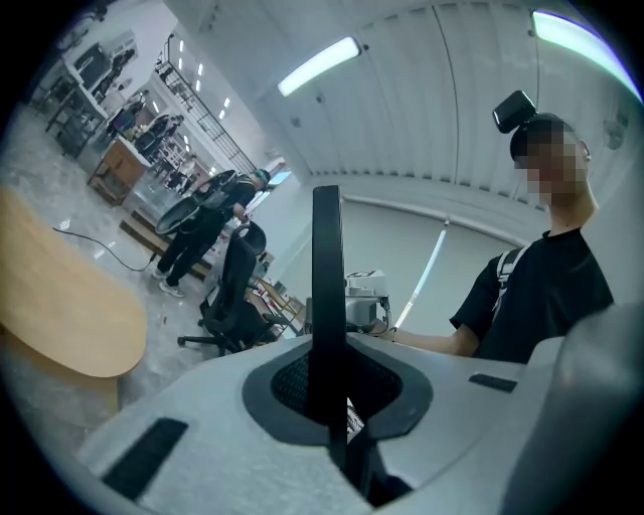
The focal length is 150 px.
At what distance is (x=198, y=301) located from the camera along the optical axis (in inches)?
55.78
